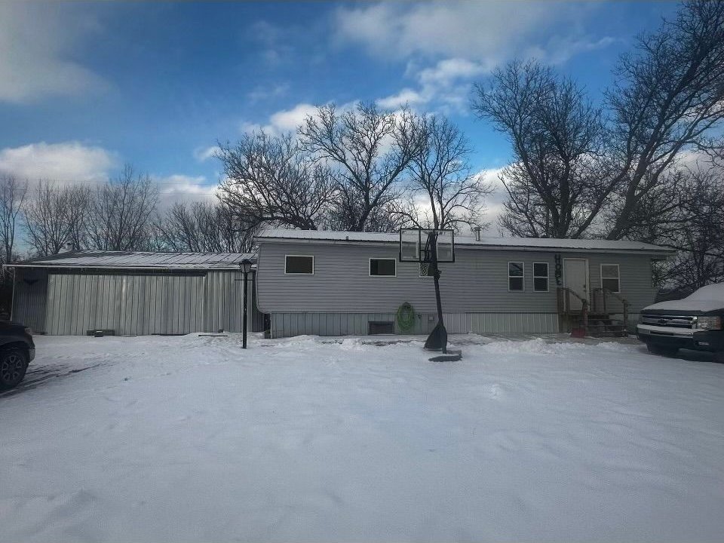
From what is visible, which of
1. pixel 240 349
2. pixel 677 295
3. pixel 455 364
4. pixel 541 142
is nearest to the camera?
pixel 455 364

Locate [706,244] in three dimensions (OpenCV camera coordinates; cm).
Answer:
(1523, -118, 1722)

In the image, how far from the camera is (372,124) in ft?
91.0

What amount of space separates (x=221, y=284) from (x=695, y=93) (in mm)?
22717

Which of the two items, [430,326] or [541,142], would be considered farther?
[541,142]

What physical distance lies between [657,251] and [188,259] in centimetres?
1775

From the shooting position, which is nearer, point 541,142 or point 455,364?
point 455,364

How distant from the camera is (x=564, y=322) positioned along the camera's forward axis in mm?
14008

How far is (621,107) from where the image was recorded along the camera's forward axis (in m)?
20.3

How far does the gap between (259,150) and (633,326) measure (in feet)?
73.1

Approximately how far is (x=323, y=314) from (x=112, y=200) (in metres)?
24.9

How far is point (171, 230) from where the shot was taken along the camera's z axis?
108ft

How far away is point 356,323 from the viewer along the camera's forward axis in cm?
1307

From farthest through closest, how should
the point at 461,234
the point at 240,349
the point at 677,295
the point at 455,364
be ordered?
the point at 677,295 > the point at 461,234 > the point at 240,349 > the point at 455,364

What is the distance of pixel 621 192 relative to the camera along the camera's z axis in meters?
20.6

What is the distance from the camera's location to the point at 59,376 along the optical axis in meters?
7.10

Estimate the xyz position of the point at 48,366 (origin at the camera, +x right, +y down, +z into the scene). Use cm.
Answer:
(-648, 197, 805)

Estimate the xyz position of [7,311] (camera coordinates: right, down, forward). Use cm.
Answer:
(-1514, 169, 1661)

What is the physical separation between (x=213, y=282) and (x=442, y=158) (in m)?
19.4

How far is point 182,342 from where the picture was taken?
11398 mm

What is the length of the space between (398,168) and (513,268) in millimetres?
15745

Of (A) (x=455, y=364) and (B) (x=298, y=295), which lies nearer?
(A) (x=455, y=364)

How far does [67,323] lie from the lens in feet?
45.1
